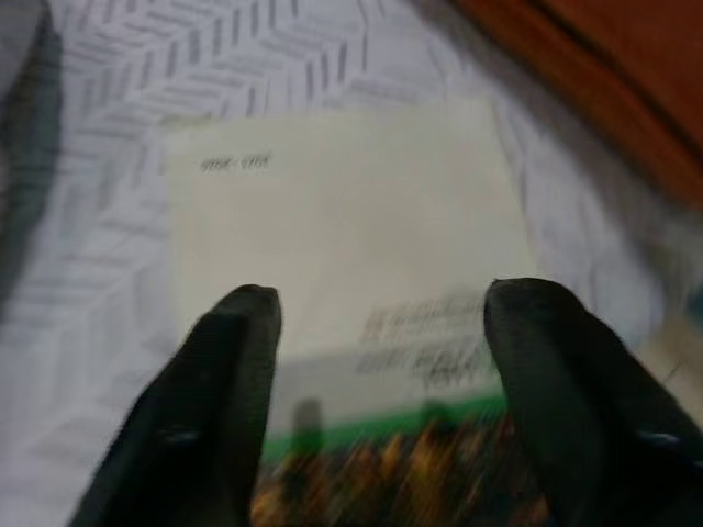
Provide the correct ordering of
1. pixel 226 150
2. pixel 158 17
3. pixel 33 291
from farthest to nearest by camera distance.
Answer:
1. pixel 158 17
2. pixel 226 150
3. pixel 33 291

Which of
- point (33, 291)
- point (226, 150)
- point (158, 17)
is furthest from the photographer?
point (158, 17)

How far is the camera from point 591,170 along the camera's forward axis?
0.279 m

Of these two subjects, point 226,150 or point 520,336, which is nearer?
point 520,336

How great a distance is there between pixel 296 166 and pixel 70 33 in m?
0.188

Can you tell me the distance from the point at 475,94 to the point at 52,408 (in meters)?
0.295

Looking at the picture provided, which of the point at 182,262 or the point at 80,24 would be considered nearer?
the point at 182,262

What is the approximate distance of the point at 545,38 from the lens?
254mm

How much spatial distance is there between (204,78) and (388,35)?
0.127 meters

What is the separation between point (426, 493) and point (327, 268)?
120mm

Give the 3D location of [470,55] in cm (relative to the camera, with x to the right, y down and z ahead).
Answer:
(7.9, -14.3, 30.2)

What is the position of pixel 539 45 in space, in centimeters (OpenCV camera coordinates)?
(10.9, -12.9, 26.1)

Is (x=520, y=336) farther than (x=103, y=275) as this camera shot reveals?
No

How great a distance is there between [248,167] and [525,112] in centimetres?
18.1

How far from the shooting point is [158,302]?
22.5cm

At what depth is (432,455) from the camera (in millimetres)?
214

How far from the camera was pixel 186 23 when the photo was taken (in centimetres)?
30.3

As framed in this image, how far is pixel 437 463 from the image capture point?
0.698 ft

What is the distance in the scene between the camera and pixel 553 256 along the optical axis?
25.8 centimetres

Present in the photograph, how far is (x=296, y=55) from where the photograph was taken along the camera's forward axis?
294 millimetres

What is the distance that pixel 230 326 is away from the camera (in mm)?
76

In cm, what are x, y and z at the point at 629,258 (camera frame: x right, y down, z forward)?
(16.6, -0.3, 26.6)

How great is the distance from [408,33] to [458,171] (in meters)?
0.115
